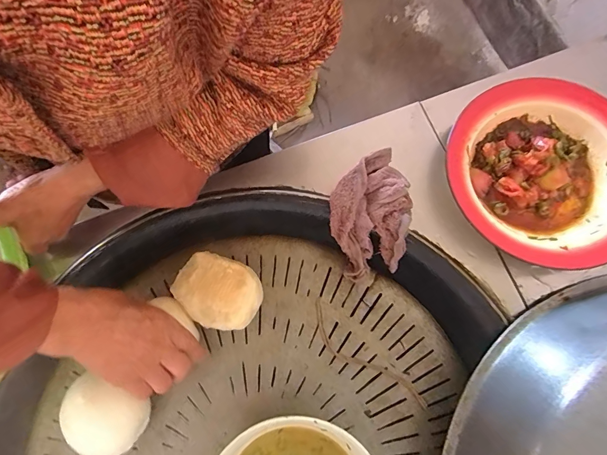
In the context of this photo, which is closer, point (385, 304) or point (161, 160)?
point (161, 160)

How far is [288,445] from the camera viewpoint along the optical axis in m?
0.37

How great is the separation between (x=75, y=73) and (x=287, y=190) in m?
0.30

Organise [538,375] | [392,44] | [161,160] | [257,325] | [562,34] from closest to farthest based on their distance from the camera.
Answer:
[161,160] → [538,375] → [257,325] → [562,34] → [392,44]

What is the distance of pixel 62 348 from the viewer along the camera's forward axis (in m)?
0.30

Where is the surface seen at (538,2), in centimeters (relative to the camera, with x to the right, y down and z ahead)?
(69.5, -67.0, 112.9)

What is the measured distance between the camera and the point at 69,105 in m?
0.20

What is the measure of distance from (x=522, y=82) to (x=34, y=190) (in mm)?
562

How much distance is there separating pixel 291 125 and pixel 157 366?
3.429 feet

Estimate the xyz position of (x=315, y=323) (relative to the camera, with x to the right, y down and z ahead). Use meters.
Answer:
(0.013, 0.117, 0.448)

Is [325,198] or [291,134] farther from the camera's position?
[291,134]

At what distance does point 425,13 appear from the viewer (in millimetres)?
1352

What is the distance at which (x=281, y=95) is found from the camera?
0.31m

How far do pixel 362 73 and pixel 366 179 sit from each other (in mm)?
996

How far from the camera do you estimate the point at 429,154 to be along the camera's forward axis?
48.9 cm

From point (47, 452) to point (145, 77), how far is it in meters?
0.44

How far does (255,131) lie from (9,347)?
270 mm

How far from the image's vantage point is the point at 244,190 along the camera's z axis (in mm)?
460

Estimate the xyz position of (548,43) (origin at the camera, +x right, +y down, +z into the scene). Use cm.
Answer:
(73.6, -55.6, 114.8)

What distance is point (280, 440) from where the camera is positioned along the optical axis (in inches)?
14.43

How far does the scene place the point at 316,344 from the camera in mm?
442

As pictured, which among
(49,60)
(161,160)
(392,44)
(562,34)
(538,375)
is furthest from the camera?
(392,44)
